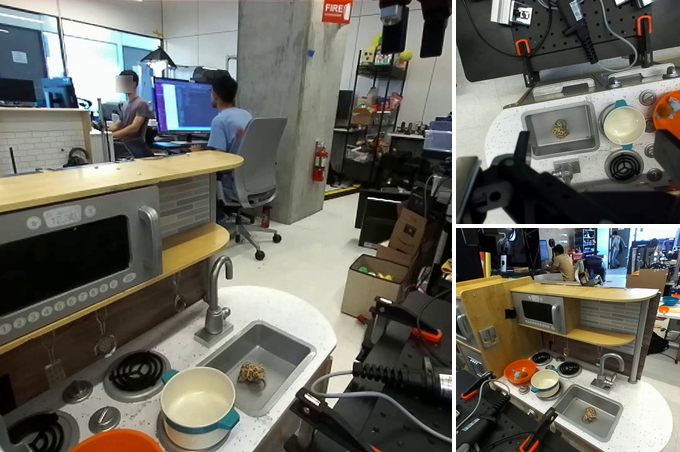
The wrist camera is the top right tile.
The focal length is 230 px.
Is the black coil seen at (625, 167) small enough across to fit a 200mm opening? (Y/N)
Y

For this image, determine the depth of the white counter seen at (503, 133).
857mm

